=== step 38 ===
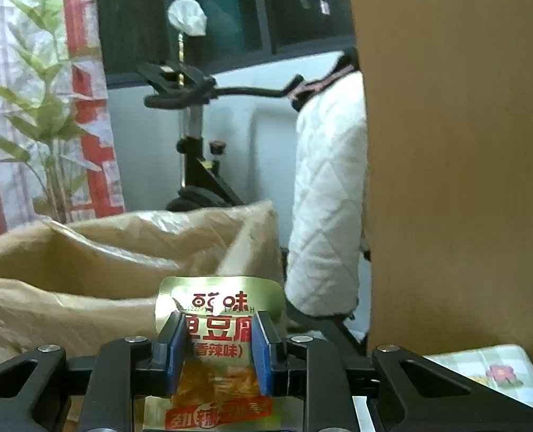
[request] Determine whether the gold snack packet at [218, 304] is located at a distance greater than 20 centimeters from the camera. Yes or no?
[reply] no
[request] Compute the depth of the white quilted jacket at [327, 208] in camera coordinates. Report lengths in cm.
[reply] 78.5 centimeters
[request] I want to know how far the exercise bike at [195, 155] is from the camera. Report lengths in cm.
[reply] 134.9 centimeters
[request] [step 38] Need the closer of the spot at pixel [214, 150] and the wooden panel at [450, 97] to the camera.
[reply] the wooden panel at [450, 97]
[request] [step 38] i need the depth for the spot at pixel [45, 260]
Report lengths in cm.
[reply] 43.7 centimeters
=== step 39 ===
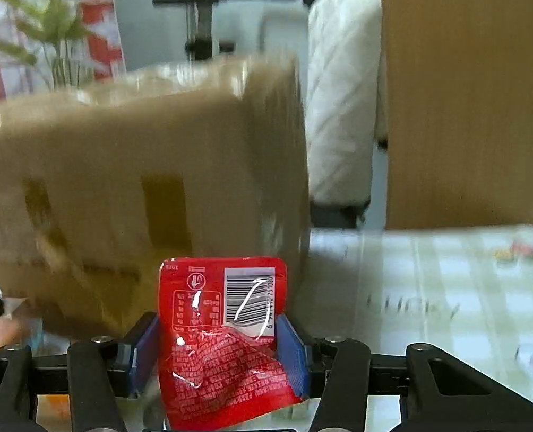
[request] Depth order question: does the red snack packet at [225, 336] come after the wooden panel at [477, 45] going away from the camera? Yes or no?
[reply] no
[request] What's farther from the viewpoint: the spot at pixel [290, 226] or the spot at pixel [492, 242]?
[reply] the spot at pixel [492, 242]
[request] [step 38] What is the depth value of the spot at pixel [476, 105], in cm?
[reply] 44.8 centimeters
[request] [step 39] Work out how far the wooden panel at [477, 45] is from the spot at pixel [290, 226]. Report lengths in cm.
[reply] 38.4 centimeters
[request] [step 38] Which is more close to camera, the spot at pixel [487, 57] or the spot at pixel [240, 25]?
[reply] the spot at pixel [487, 57]
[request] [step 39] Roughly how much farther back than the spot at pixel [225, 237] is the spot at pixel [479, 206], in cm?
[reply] 29.8 centimeters
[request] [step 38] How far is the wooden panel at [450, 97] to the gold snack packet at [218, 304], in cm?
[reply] 46.4 centimeters
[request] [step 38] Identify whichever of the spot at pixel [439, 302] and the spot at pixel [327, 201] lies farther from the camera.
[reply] the spot at pixel [327, 201]
